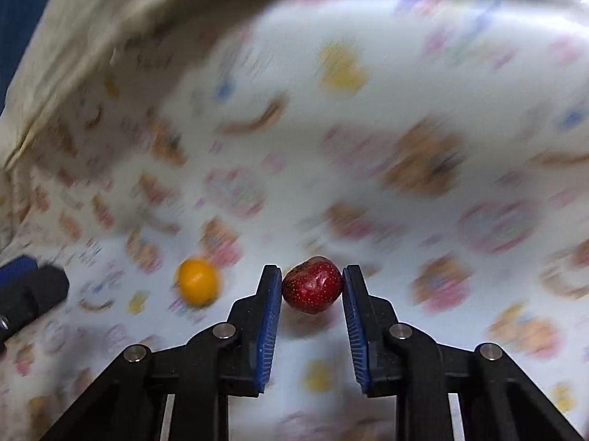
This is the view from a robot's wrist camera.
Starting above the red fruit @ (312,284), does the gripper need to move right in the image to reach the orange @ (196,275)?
no

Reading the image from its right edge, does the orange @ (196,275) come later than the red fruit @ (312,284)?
yes

